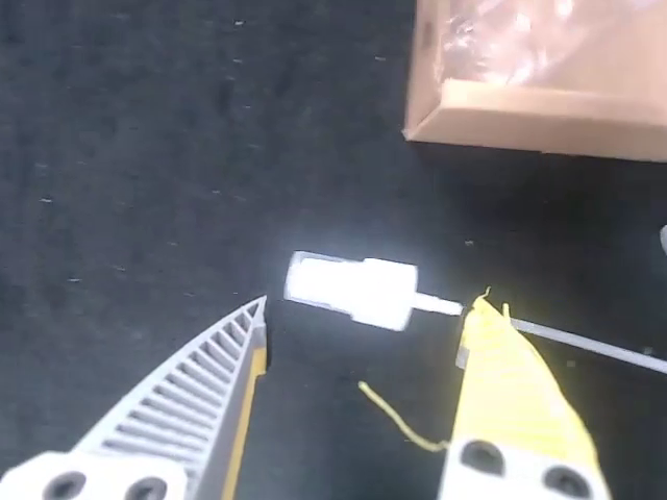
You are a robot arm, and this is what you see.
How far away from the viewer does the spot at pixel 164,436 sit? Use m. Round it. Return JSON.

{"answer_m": 0.08}

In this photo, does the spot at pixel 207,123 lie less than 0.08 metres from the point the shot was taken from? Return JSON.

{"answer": false}

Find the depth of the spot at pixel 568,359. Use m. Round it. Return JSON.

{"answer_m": 0.18}

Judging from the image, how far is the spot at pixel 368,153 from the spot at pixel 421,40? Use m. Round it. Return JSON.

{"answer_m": 0.04}

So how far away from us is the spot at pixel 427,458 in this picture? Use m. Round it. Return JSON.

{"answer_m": 0.18}

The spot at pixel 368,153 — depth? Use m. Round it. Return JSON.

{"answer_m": 0.18}

